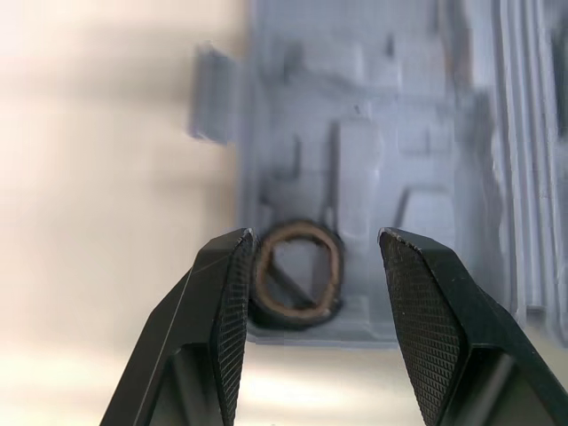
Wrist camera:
The dark tape roll near (293,311) appears at a camera distance of 0.14 m.
The direct distance between the dark tape roll near (293,311) and point (438,67) works out to 0.13 m.
Looking through the camera, point (209,209) is about 0.16 m away.
The depth of point (438,67) is 0.17 m.
The depth of point (206,120) minus the depth of point (470,323) comes out to 0.08 m.
Point (488,13) is at a depth of 0.16 m.
